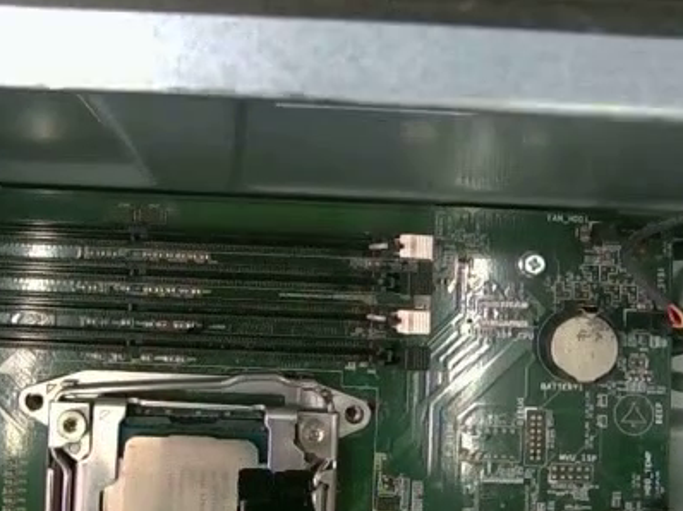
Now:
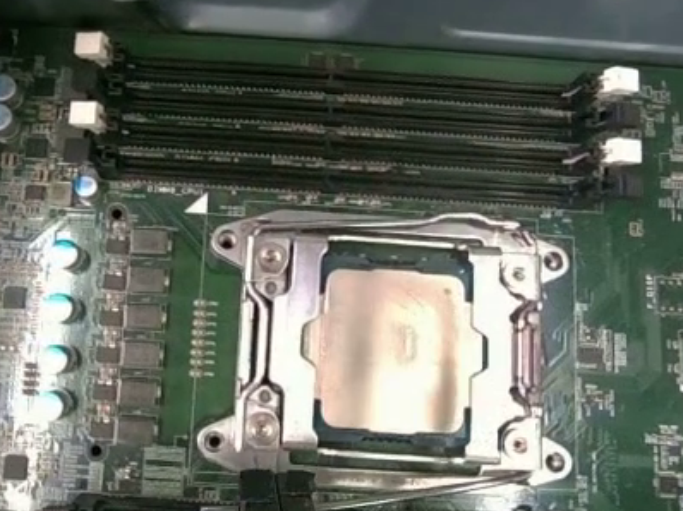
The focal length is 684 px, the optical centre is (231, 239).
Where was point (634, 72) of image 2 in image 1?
[429, 239]
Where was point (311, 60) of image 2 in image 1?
[118, 213]
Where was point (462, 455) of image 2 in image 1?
out of view
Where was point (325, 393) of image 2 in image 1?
out of view
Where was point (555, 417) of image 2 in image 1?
out of view
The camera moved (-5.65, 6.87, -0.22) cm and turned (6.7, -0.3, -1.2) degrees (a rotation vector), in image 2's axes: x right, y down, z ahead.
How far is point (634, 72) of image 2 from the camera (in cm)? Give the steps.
In image 1: (429, 239)
Lens distortion: small
With the camera's turn undone = (429, 239) rotated by (-6.7, 0.3, 1.2) degrees = (433, 324)
Shift in y = 324 - 72 = 252 px
Pixels from centre = 324 - 239 = 85 px
Depth = (focal length · move down - pixels from centre · move ahead) / shift = (684 · 6.87 - 85 · (-0.22)) / 252 = (4699.08 - (-18.7)) / 252 = 4717.78 / 252 = 18.7 cm
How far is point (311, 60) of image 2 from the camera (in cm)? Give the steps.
In image 1: (118, 213)
Lens distortion: small
With the camera's turn undone = (118, 213) rotated by (-6.7, 0.3, 1.2) degrees = (121, 291)
Shift in y = 291 - 60 = 231 px
Pixels from centre = 291 - 239 = 52 px
Depth = (focal length · move down - pixels from centre · move ahead) / shift = (684 · 6.87 - 52 · (-0.22)) / 231 = (4699.08 - (-11.44)) / 231 = 4710.52 / 231 = 20.4 cm
